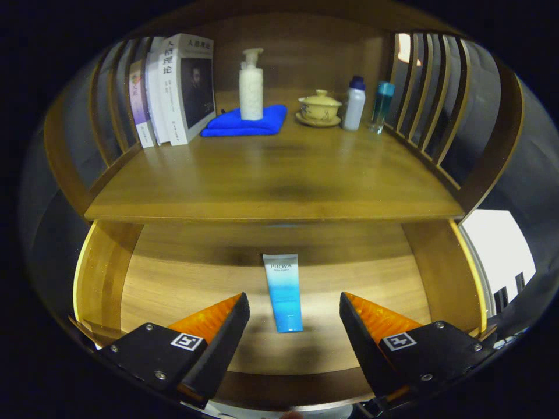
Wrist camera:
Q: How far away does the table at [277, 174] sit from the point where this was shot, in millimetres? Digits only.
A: 214
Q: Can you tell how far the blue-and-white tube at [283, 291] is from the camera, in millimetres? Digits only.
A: 219
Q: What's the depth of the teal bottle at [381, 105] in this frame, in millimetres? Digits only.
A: 284
